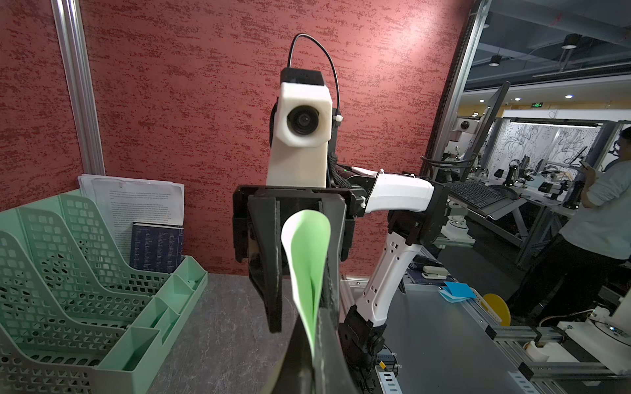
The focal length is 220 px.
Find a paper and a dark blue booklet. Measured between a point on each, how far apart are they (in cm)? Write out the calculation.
Paper: at (130, 200), depth ≈ 61.8 cm
Dark blue booklet: at (156, 240), depth ≈ 63.3 cm
Gap in the image plane ≈ 12.4 cm
Depth gap = 63.3 - 61.8 = 1.5 cm
Total distance = sqrt(gap in the image plane^2 + depth gap^2) = sqrt(12.4^2 + 1.5^2) = 12.5 cm
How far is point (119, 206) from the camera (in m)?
0.617
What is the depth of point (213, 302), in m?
0.662
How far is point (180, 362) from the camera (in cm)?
50.2
